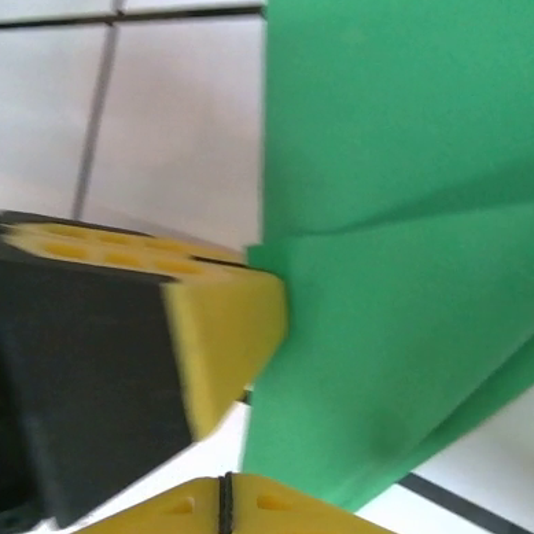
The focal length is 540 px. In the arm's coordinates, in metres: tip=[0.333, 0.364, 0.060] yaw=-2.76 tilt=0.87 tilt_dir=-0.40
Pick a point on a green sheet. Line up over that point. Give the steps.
Green sheet: at (460, 142)
Going straight down, the gripper lands at: (346, 467)
Gap right in the image: about 0.031 m
Gap up in the image: about 0.068 m
Image right, in the arm's axes = (cos(yaw), sin(yaw)) = (cos(-2.76), sin(-2.76)) = (-0.928, -0.372)
Image up, in the arm's axes = (-sin(yaw), cos(yaw)) = (0.372, -0.928)
Move = gap right * image right + gap up * image up = 0.031 * (-0.928, -0.372) + 0.068 * (0.372, -0.928) = (-0.003, -0.075) m
Target = tip + move = (0.333, 0.364) + (-0.003, -0.075) = (0.330, 0.289) m
Length of the move = sqrt((-0.003)^2 + (-0.075)^2) = 0.075 m
Already lined up (within 0.02 m)? 0.075 >= 0.02, so no
